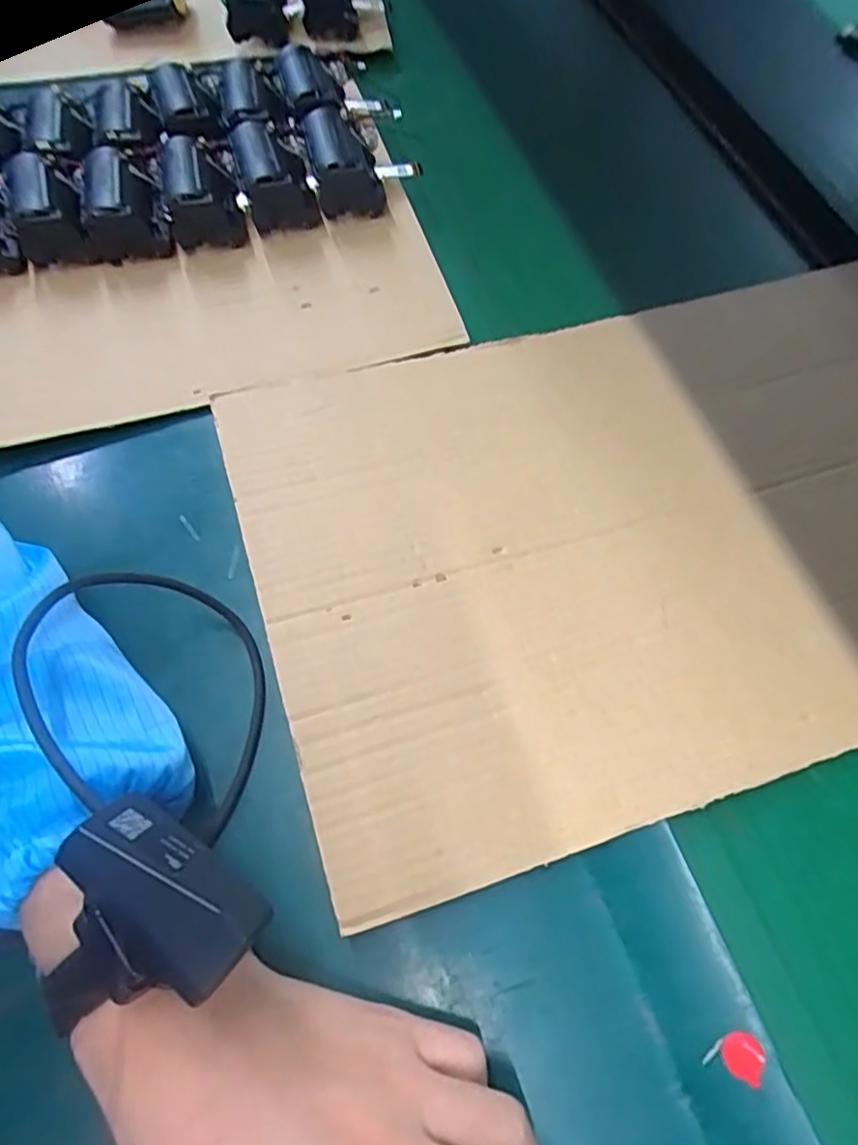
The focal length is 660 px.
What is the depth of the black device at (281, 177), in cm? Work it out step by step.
Edges: (254, 120), (292, 230)
Real span: about 8.3 cm
Span in the image = sqrt((292 - 254)^2 + (230 - 120)^2) = 116 px
Distance = focal length * real span / span in the image = 660 * 8.3 / 116 = 47.2 cm
